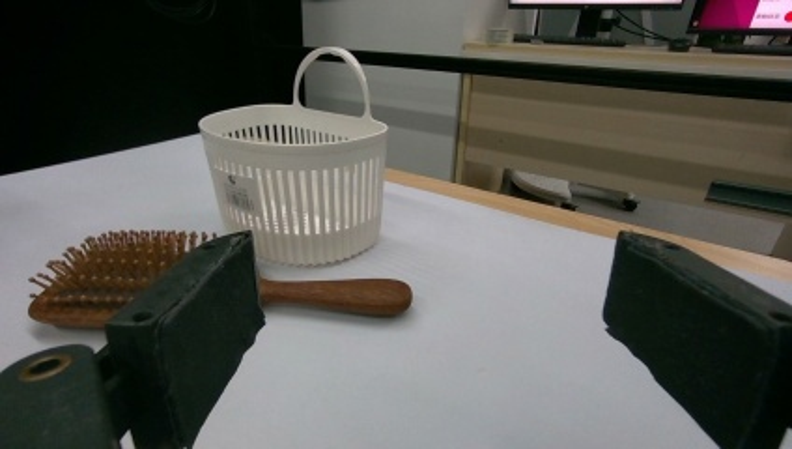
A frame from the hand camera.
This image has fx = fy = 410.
Input: 20 cm of clearance, enough for the basket?
Output: Yes
Input: Depth to the basket, please.
Output: 28 cm
